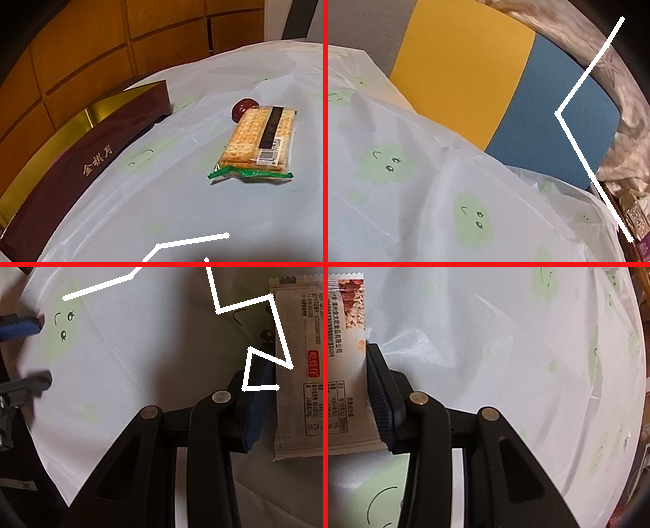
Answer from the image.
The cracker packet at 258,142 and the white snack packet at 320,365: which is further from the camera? the cracker packet
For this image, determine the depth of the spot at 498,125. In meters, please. around 0.469 m
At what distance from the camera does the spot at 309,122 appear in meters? around 0.213 m
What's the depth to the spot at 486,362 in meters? around 0.125 m
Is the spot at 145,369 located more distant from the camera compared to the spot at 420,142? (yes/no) no
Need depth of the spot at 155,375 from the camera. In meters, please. around 0.106 m
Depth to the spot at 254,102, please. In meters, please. around 0.217 m
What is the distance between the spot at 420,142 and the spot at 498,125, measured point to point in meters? around 0.577 m
